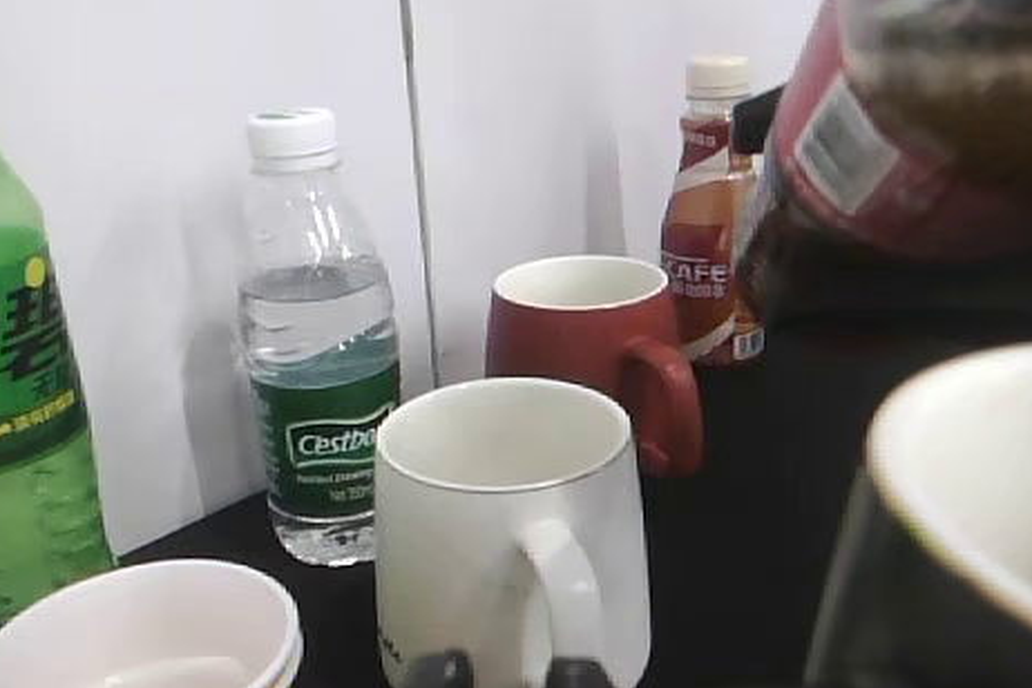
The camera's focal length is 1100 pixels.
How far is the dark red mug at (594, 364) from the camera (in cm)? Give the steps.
Physical size: about 9.2 cm
Edge pixels: (485, 364), (691, 364)
Apparent size = 691 - 485 = 206 px
Distance from the camera = focal length * physical size / apparent size = 1100 * 9.2 / 206 = 49.1 cm
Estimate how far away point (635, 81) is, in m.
0.64
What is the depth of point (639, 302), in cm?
45.5
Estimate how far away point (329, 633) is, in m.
0.39
